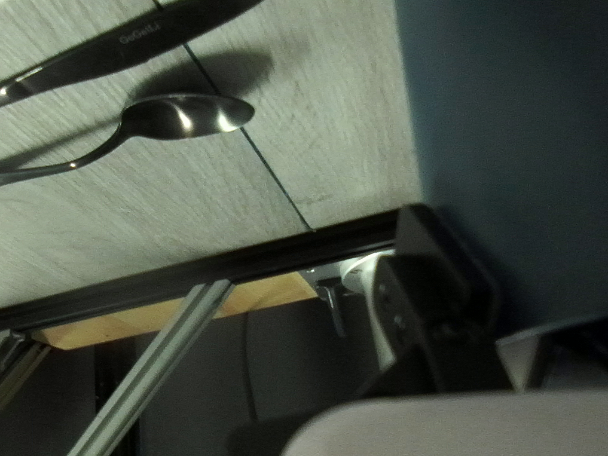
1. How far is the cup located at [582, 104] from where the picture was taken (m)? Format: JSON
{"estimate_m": 0.125}
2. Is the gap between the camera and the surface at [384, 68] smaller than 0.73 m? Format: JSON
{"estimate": true}
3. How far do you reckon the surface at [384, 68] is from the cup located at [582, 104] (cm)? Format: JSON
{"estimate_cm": 18.8}
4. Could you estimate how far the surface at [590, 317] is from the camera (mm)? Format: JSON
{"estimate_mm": 112}
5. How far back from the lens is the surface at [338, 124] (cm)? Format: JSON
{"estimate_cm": 34.1}
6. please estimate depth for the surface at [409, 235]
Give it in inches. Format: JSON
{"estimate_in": 6.1}
